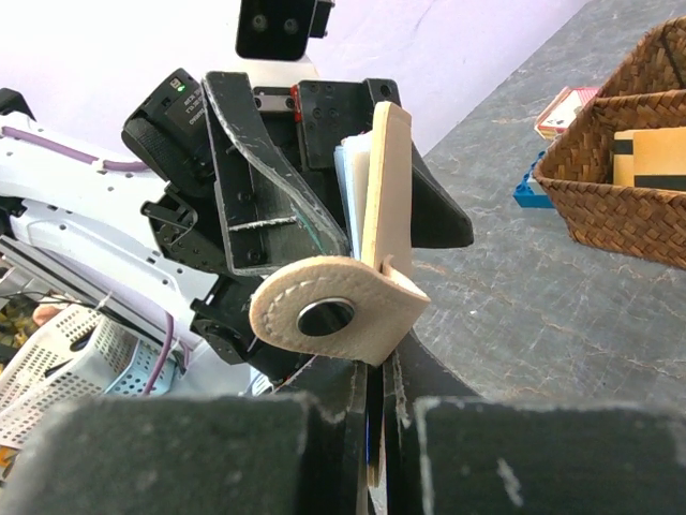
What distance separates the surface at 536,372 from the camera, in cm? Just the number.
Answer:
33.6
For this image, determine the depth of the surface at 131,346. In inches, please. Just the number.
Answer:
34.8
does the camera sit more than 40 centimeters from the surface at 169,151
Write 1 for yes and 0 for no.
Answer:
0
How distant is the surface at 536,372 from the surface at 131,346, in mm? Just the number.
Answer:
766
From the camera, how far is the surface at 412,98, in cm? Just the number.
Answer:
77.8
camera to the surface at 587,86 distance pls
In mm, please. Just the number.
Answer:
541
